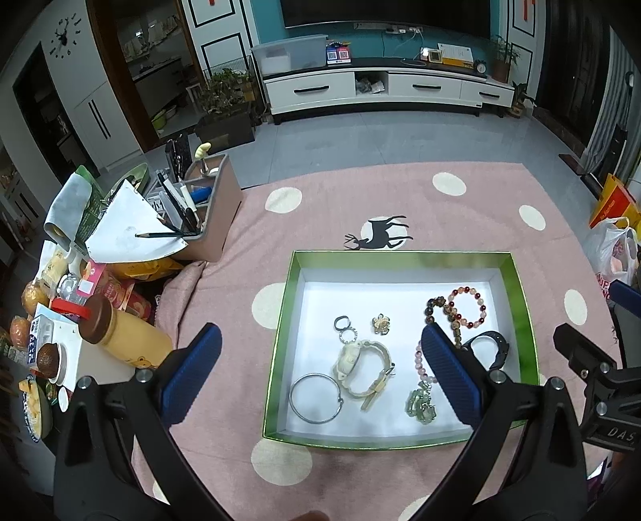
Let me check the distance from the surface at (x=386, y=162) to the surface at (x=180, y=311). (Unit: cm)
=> 120.7 centimeters.
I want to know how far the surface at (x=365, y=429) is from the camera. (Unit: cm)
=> 21.7 centimeters.
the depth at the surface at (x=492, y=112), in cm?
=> 159.4 centimeters.
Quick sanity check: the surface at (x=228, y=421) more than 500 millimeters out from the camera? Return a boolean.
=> False
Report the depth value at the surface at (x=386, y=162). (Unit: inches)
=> 48.0 inches.
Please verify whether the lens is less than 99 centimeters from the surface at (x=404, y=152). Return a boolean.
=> False
